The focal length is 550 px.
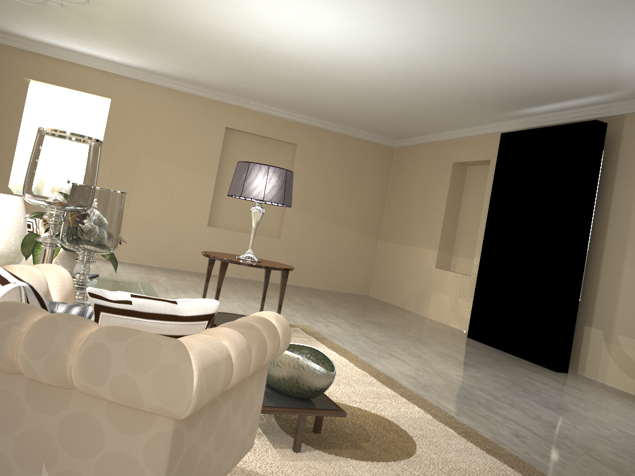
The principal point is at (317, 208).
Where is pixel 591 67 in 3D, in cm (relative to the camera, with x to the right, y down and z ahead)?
(205, -105, 410)

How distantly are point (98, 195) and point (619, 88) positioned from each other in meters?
4.09

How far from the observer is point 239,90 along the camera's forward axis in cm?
689

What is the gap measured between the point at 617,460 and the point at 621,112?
317 cm

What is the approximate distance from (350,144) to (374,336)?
12.6 ft

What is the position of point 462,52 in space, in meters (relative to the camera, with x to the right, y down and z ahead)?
(1.13, -1.21, 4.26)

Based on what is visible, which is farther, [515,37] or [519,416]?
[515,37]

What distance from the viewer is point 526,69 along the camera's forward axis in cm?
439

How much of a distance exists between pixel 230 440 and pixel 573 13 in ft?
10.4

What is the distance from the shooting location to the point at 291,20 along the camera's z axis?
167 inches

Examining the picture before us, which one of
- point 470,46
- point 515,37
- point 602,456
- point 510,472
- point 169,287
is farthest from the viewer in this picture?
point 169,287

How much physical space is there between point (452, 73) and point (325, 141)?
126 inches

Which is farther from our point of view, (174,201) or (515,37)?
(174,201)

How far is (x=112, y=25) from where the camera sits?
5.20 metres

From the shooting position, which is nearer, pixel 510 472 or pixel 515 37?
pixel 510 472

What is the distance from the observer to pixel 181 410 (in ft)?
3.06

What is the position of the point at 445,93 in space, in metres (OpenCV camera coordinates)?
(1.27, -1.14, 5.44)

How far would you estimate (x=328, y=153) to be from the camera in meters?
7.82

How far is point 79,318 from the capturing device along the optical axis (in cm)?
105

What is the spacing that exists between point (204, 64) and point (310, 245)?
116 inches

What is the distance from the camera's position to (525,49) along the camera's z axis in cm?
400

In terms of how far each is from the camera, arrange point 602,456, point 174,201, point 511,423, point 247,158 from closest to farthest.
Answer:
point 602,456 → point 511,423 → point 174,201 → point 247,158

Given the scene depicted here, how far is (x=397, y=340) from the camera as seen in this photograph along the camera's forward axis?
15.4 ft
